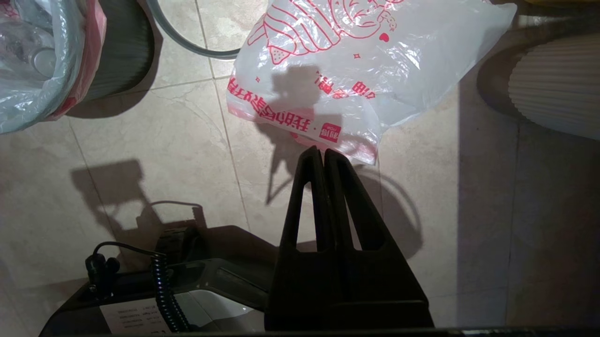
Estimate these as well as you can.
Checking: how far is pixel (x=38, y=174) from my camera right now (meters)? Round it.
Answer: 0.64
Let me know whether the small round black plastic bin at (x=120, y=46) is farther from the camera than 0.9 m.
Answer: No
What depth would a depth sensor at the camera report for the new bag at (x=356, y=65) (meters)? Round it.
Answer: 0.48
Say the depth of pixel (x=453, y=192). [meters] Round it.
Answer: 0.68
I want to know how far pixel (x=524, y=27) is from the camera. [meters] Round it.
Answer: 0.58
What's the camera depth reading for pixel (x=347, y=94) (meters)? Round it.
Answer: 0.48
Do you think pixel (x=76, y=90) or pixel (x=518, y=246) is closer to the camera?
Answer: pixel (x=76, y=90)
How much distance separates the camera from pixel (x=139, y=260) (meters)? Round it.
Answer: 0.71
